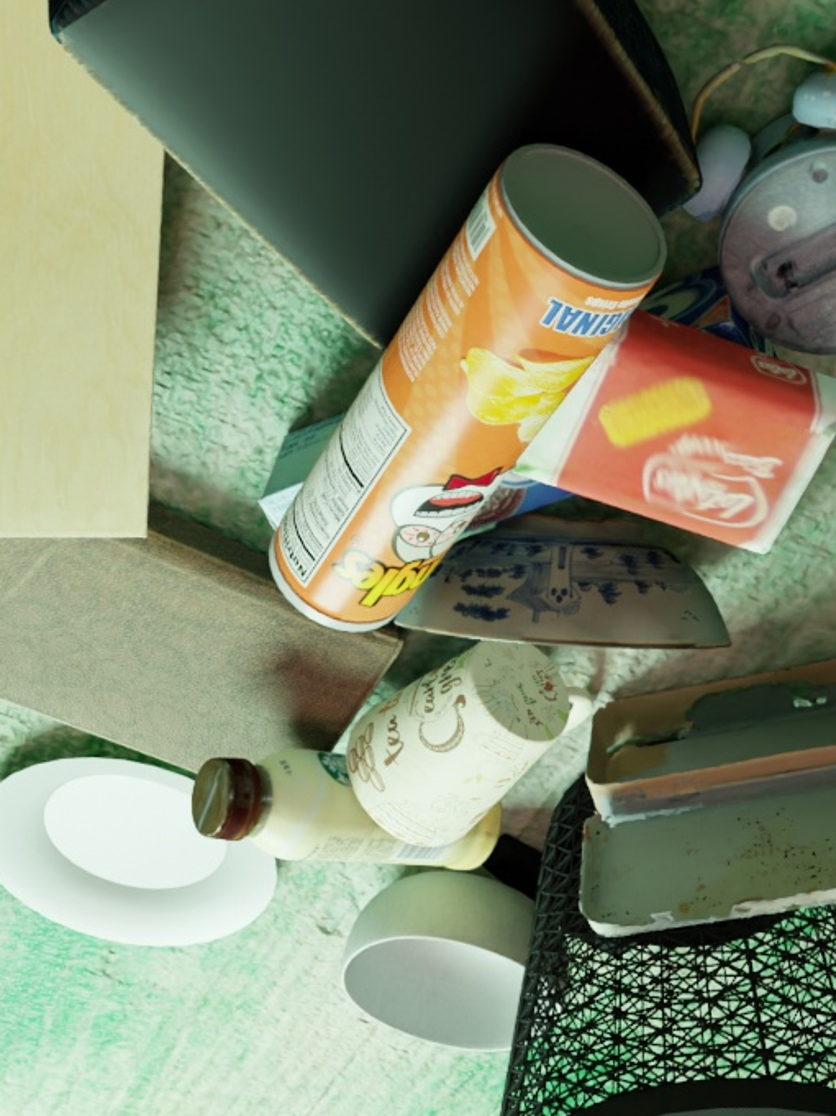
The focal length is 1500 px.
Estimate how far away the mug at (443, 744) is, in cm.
76.2
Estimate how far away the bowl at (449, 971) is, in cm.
89.2
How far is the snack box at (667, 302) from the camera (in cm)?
65.1
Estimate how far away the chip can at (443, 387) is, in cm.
55.6
